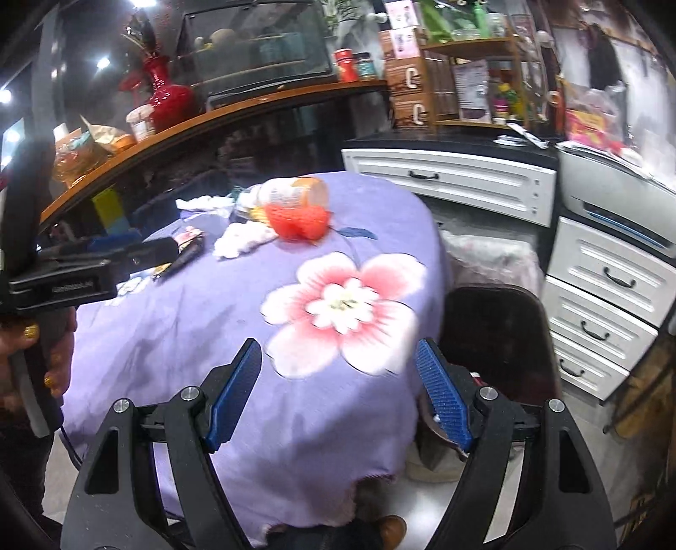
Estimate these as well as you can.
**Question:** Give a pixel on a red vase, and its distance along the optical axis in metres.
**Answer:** x=163, y=95, 0.666 m

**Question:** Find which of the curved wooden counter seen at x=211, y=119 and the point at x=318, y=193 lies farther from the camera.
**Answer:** The curved wooden counter seen at x=211, y=119.

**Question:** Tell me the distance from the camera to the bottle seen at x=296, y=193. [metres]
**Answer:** About 0.348 m.

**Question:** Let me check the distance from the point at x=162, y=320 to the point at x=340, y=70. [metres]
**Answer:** About 1.109 m.

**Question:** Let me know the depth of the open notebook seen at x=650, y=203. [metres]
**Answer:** I can't answer that: there isn't an open notebook in the photo.

